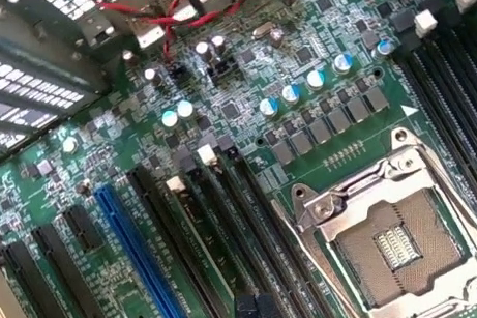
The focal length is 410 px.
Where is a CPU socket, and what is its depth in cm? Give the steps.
Pixel: (398, 249)
Edge pixels: (337, 288), (464, 203)
Size in pixels = sqrt((464 - 337)**2 + (288 - 203)**2) = 153 px
Actual size ~ 7.4 cm
Distance from the camera = focal length * actual size / size in pixels = 410 * 7.4 / 153 = 19.8 cm
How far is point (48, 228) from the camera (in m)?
0.215
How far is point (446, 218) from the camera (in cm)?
19.7
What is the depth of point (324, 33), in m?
0.201
